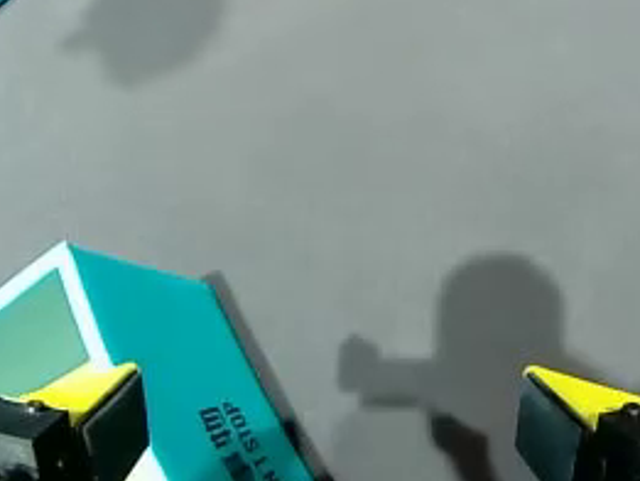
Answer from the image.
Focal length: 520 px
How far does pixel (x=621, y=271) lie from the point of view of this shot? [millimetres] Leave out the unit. 273
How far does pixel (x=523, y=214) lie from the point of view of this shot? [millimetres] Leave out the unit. 293
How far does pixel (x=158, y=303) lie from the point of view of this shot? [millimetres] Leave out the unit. 252
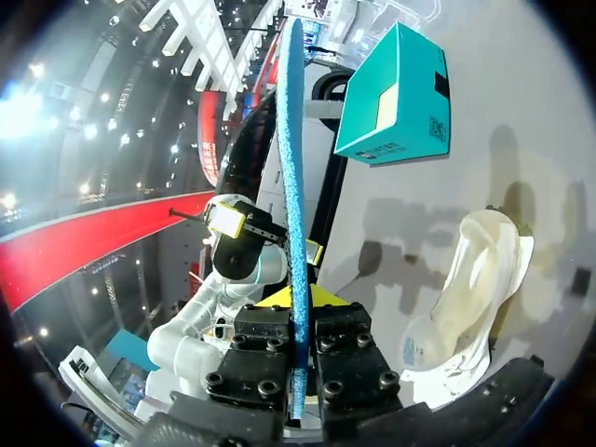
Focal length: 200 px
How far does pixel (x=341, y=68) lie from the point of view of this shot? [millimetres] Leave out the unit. 2419
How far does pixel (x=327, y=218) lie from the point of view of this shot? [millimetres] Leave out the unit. 2681
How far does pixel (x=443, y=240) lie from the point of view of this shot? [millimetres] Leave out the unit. 286
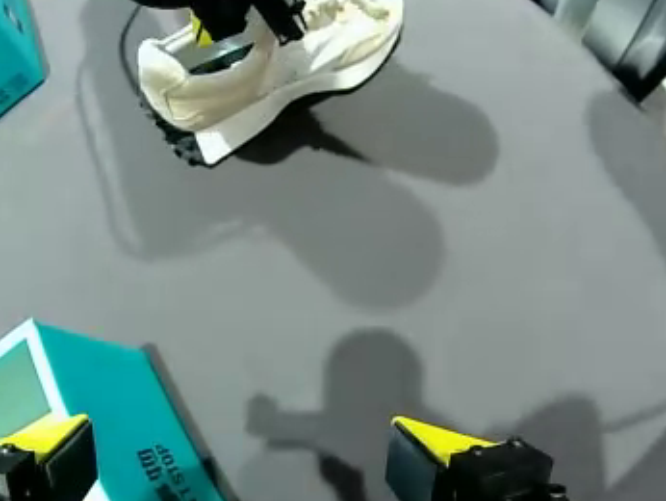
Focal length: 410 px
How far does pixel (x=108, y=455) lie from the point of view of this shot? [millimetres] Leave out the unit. 161
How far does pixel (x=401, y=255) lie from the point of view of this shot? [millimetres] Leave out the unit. 323
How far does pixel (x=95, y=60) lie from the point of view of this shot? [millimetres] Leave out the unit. 410
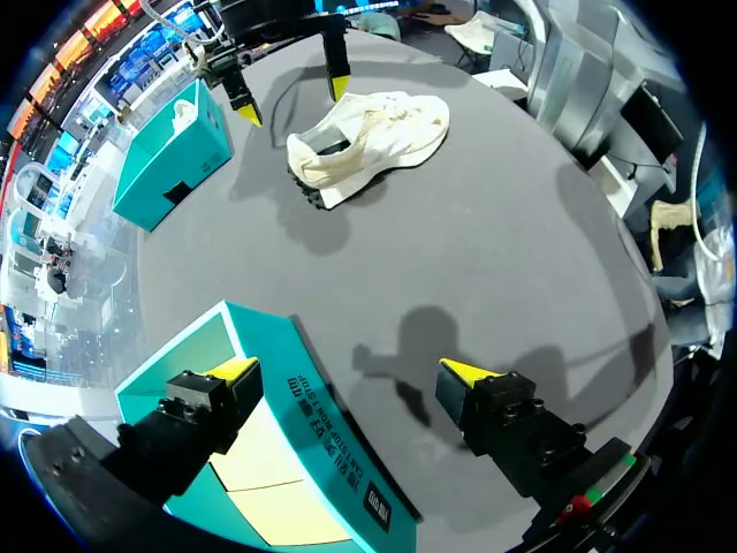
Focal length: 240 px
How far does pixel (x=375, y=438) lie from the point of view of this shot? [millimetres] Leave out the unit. 262
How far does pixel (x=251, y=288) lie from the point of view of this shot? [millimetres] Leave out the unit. 346
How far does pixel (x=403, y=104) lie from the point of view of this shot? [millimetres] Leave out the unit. 285
